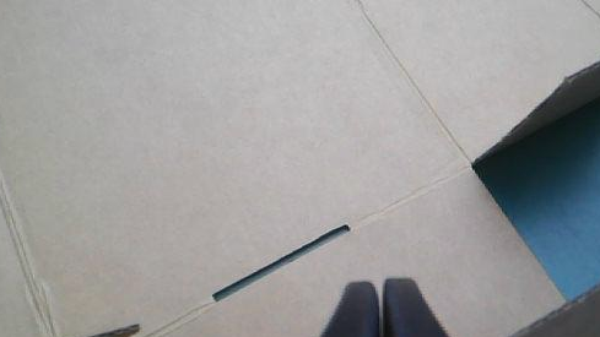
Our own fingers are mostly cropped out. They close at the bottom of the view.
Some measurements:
Prompt: Still short of the board @ (x=233, y=87) after the jaws advance 7.3 cm straight ahead?
a) Yes b) No
Response: a

Prompt: Camera view: the board @ (x=233, y=87) left or right of the gripper?
a) left b) right
Response: a

Prompt: Find how much the board @ (x=233, y=87) is above or below the end effector axis, per the wrist camera. A rough figure will do.
Response: up: 1 cm

